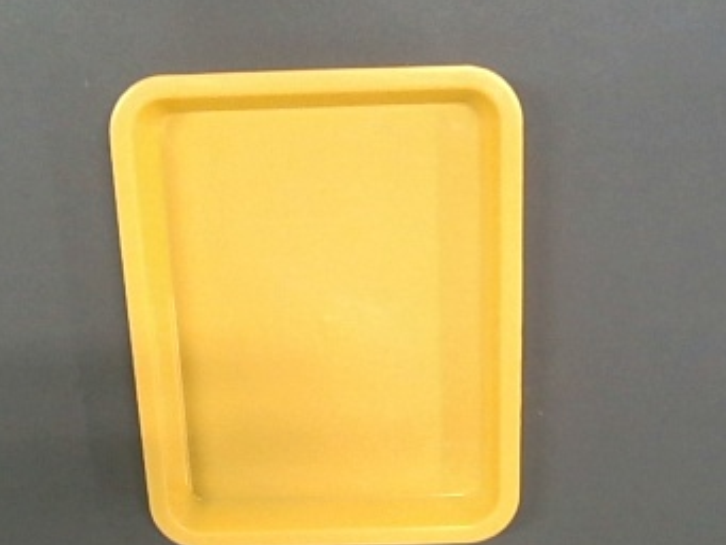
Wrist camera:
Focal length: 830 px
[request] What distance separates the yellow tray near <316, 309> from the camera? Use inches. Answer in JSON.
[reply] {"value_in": 22.9}
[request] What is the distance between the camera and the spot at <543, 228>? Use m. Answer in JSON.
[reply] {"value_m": 0.570}
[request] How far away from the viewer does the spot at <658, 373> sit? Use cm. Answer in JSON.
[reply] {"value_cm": 58.9}
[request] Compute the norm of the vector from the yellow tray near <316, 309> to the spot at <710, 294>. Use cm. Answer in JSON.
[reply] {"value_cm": 27.7}
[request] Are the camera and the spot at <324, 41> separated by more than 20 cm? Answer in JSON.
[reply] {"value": true}
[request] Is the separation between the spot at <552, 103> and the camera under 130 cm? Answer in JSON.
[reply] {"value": true}
